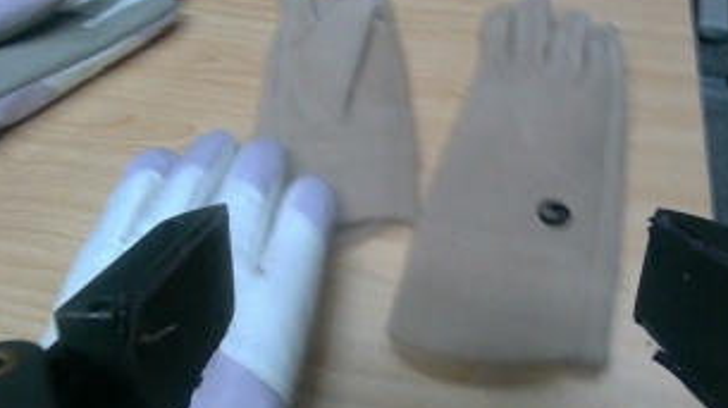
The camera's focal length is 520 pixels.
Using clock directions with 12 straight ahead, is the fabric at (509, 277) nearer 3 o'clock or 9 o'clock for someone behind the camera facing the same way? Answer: 3 o'clock
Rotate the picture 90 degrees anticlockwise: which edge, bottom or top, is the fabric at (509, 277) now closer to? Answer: top
